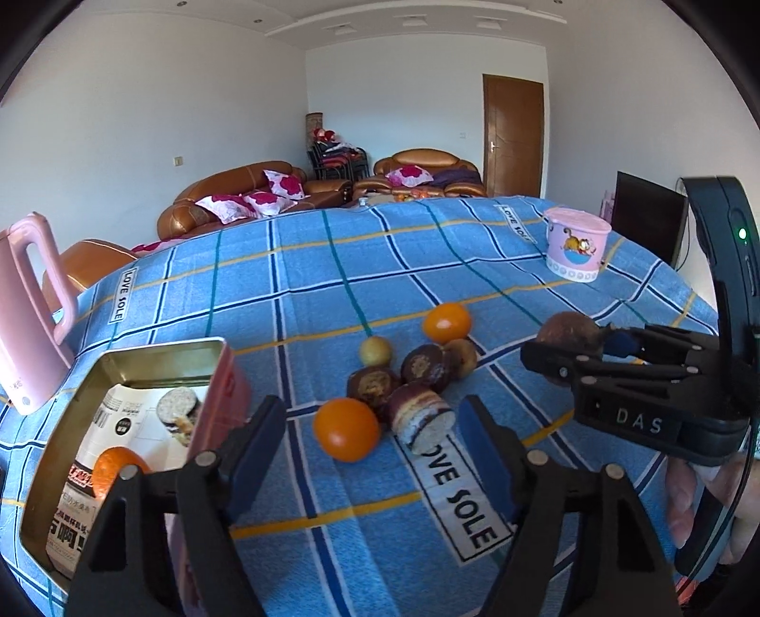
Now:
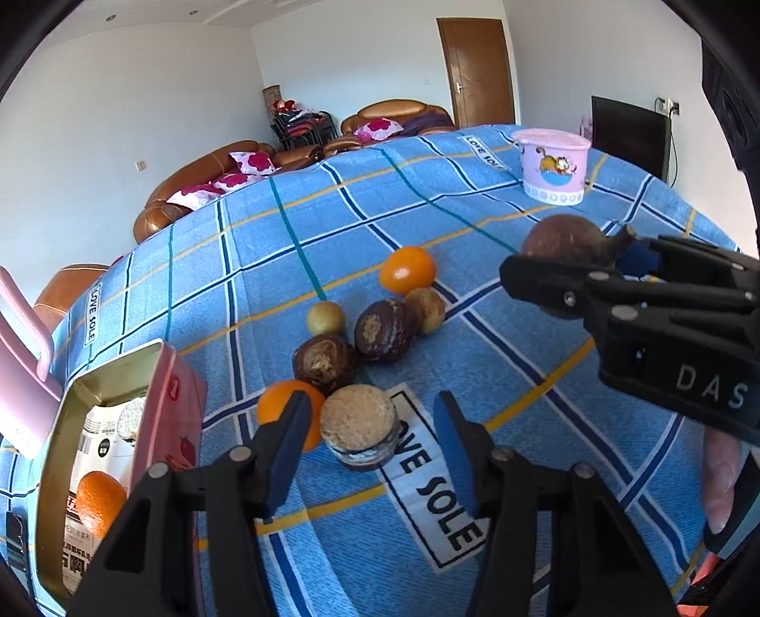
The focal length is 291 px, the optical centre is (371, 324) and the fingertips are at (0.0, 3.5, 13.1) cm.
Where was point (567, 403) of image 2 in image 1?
[566, 443]
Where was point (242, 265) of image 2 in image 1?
[290, 287]
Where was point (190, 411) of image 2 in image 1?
[239, 410]
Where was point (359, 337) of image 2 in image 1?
[407, 372]
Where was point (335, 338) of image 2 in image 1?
[387, 370]
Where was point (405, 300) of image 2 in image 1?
[447, 347]
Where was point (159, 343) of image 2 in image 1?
[218, 342]
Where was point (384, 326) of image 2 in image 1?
[432, 365]
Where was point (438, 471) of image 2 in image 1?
[465, 484]
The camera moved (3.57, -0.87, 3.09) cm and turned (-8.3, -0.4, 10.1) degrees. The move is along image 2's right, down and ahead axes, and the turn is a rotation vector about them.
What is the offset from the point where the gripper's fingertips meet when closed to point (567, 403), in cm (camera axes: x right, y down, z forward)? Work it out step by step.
Match in image 1: (566, 443)
Lens distortion: too large to triangulate
Depth: about 12.3 cm
Right of the camera: about 10.3 cm
Down from the camera: about 4.1 cm
From the fingertips = (right, down, depth) - fingertips = (10.3, 4.1, 12.3) - (0.0, 3.5, 13.1) = (10.3, 0.6, -0.8) cm
Between the fingers? no
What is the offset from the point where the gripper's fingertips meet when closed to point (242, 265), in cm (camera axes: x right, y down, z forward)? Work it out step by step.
Match in image 1: (290, 287)
Lens distortion: too large to triangulate
Depth: about 27.5 cm
Right of the camera: about -13.4 cm
Down from the camera: about -6.2 cm
From the fingertips = (right, down, depth) - fingertips = (-13.4, -6.2, 27.5) - (0.0, 3.5, 13.1) = (-13.4, -9.7, 14.4) cm
Between the fingers? no
